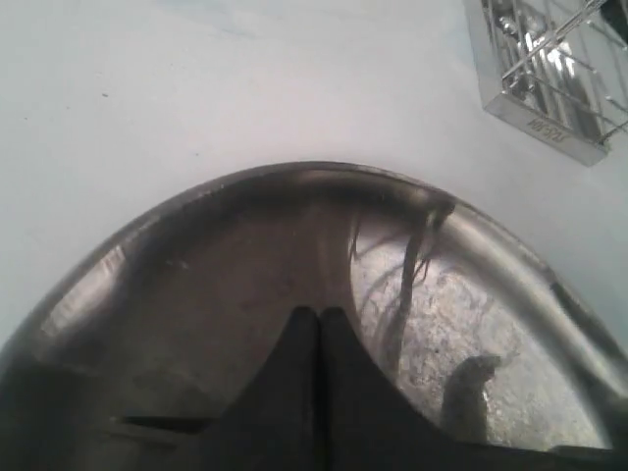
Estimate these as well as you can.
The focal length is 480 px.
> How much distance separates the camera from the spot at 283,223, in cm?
The camera is separated from the spot at 283,223 by 17.0cm.
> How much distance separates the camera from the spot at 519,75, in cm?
The camera is separated from the spot at 519,75 by 30.2cm.
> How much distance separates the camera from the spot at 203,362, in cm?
The camera is separated from the spot at 203,362 by 13.6cm.
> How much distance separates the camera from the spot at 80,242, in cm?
The camera is separated from the spot at 80,242 by 14.1cm.
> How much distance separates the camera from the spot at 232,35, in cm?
The camera is separated from the spot at 232,35 by 22.1cm.
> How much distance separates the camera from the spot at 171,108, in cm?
The camera is separated from the spot at 171,108 by 18.3cm.
